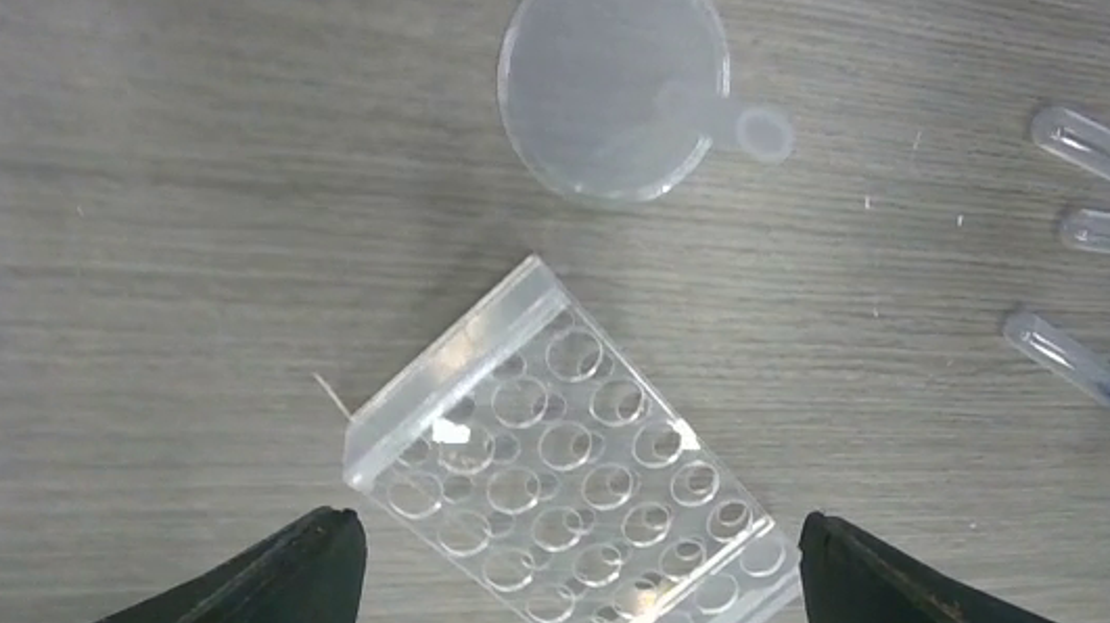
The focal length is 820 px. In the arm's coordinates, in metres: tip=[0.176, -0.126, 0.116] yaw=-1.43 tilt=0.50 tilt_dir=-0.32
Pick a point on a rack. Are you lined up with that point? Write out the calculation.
Rack: at (571, 483)
Where the gripper would land: (497, 344)
Offset right in the picture ~ 0.020 m
Offset up in the picture ~ -0.043 m
Picture right, in the arm's axes = (cos(yaw), sin(yaw)) = (cos(-1.43), sin(-1.43)) = (0.140, -0.990)
Picture up, in the arm's axes = (-sin(yaw), cos(yaw)) = (0.990, 0.140)
Move = offset right * picture right + offset up * picture up = 0.020 * (0.140, -0.990) + (-0.043) * (0.990, 0.140) = (-0.040, -0.026) m
Goal = tip + move = (0.176, -0.126) + (-0.040, -0.026) = (0.136, -0.152) m
Distance to move = sqrt((-0.040)**2 + (-0.026)**2) = 0.048 m
Lined up (within 0.02 m)? 0.048 >= 0.02, so no
